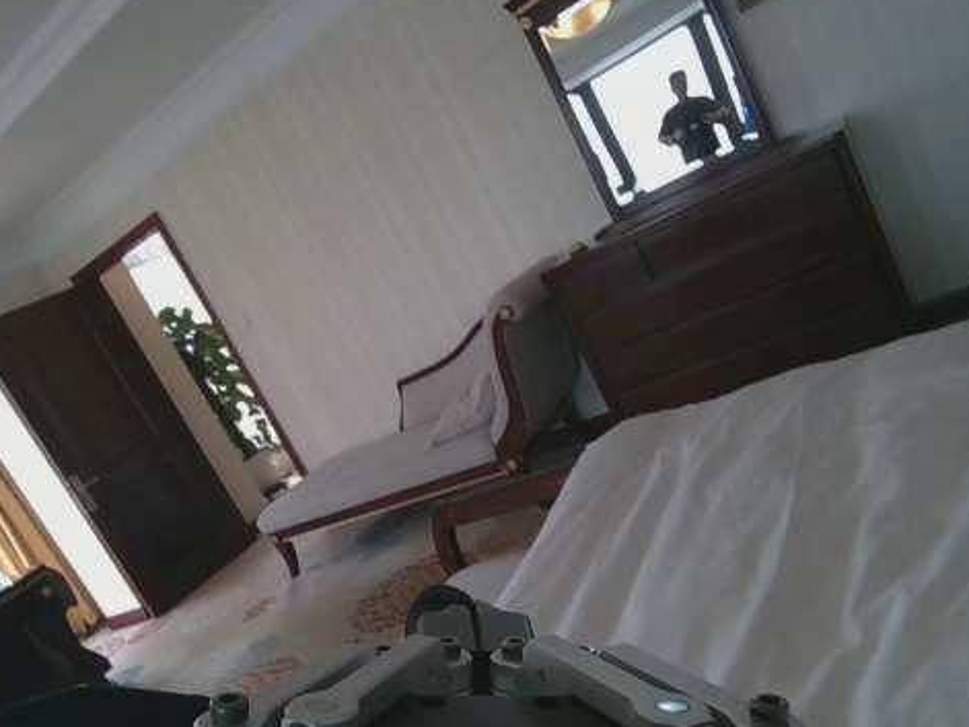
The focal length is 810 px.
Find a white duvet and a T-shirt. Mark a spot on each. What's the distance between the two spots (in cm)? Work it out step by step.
White duvet: at (858, 536), depth ≈ 95.2 cm
T-shirt: at (690, 114), depth ≈ 303.0 cm
Difference in the image plane ≈ 143.9 cm
Depth difference = 303.0 − 95.2 = 207.8 cm
Distance = √(difference in the image plane² + depth difference²) = √(143.9² + 207.8²) = 252.8 cm
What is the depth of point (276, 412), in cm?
458.6
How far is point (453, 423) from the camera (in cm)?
335.0
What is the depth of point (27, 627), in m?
2.943
